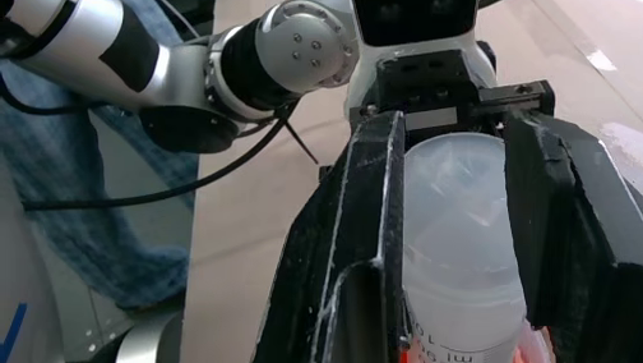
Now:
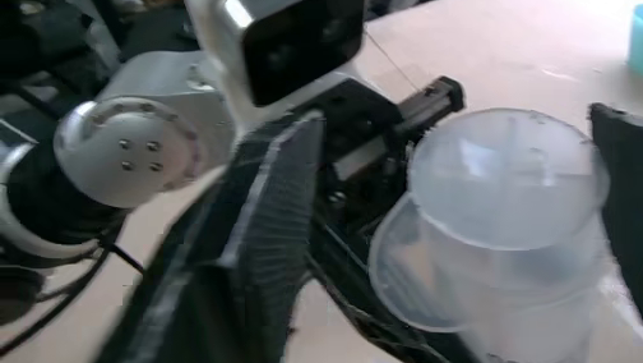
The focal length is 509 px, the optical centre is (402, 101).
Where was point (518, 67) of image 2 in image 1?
out of view
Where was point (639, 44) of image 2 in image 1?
out of view
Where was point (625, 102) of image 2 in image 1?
out of view
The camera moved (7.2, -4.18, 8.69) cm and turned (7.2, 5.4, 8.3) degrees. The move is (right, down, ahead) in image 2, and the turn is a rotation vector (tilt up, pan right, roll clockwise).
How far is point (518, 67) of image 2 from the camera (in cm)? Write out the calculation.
Match in image 1: out of view, so can't triangulate
Estimated depth ~ 51.0 cm
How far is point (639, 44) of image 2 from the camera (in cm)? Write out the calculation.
Match in image 1: out of view, so can't triangulate
Estimated depth ~ 46.1 cm
